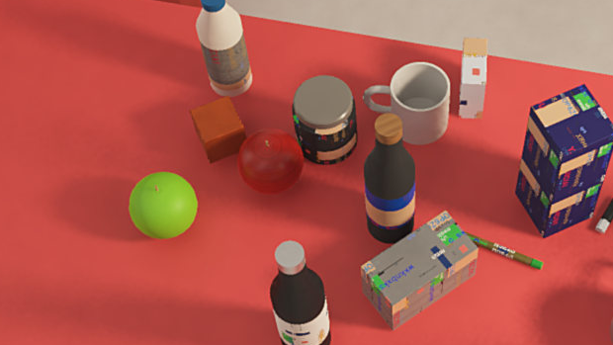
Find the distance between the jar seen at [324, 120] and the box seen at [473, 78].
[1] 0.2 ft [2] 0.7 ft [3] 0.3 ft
[2] 0.7 ft

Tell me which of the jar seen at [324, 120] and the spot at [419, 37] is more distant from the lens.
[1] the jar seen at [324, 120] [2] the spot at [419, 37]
[2] the spot at [419, 37]

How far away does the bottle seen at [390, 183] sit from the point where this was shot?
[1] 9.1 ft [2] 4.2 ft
[2] 4.2 ft

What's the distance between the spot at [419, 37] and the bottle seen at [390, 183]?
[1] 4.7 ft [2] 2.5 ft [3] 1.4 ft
[1] 4.7 ft

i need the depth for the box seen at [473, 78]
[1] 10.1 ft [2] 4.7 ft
[2] 4.7 ft

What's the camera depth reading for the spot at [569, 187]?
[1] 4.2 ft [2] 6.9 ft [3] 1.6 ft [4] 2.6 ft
[1] 4.2 ft

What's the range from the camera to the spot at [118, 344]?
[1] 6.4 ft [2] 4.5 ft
[2] 4.5 ft

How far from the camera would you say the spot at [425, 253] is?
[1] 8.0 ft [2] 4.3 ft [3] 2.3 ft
[2] 4.3 ft

